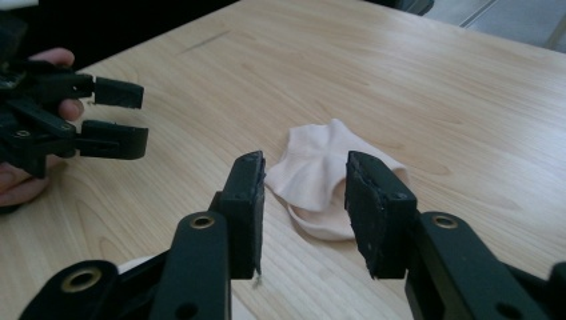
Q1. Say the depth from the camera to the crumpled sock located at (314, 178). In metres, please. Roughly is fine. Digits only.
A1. 0.21

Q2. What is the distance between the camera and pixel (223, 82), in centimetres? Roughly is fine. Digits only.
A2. 34

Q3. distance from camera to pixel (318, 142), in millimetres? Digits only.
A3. 238

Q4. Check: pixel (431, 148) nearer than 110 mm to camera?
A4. no

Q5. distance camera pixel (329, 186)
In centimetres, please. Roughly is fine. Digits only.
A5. 20

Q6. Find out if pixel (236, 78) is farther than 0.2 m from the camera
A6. yes

